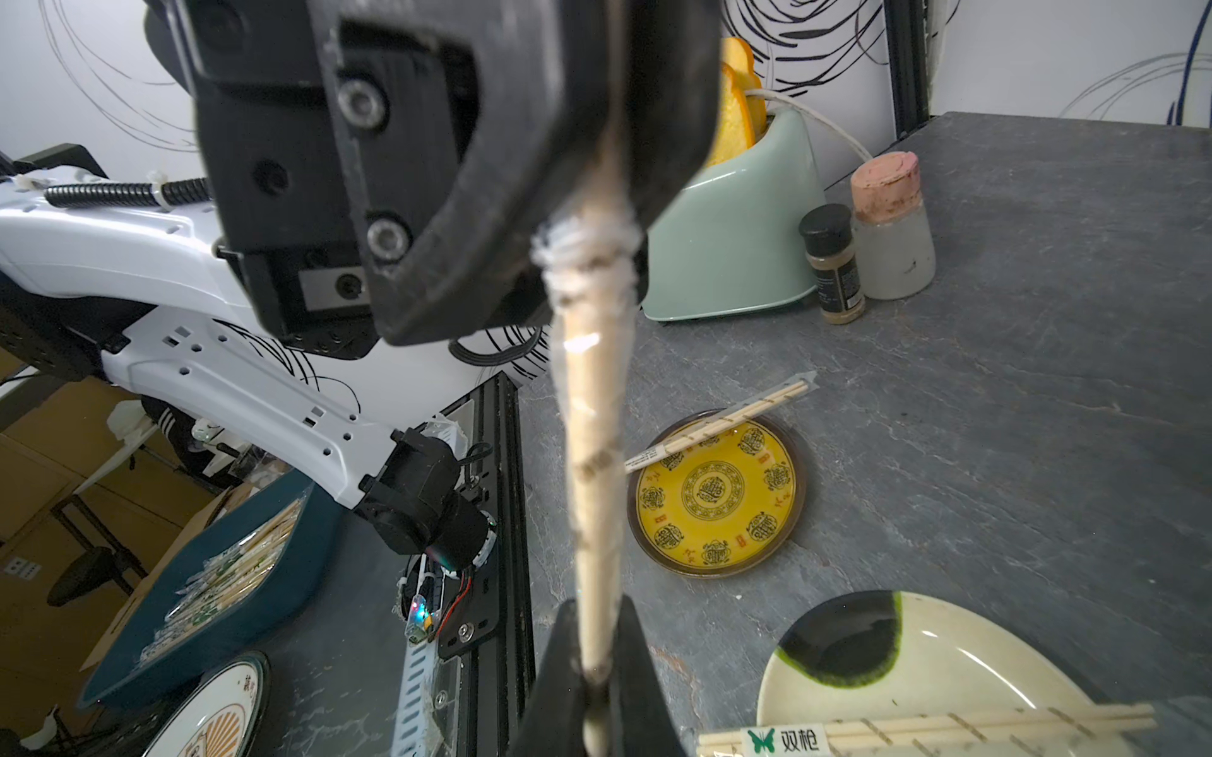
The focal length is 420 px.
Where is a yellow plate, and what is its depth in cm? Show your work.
Position in the image: (717, 500)
Endpoints: (639, 542), (802, 470)
Apparent span = sqrt((802 - 639)^2 + (542 - 470)^2) = 178 px
Real span: about 14.2 cm
Distance from the camera = focal length * real span / apparent span = 420 * 14.2 / 178 = 33.5 cm
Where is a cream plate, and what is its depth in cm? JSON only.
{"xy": [877, 655], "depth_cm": 24.0}
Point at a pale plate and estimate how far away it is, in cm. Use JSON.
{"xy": [212, 727], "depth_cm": 47.0}
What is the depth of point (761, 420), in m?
0.39
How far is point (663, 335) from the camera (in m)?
0.56
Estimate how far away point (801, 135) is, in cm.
39.6
